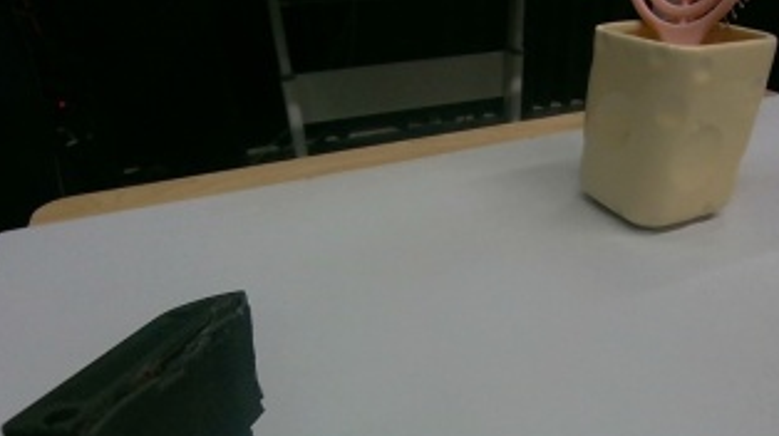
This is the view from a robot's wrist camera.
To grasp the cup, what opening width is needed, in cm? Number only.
9.9
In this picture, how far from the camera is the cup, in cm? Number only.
29.6
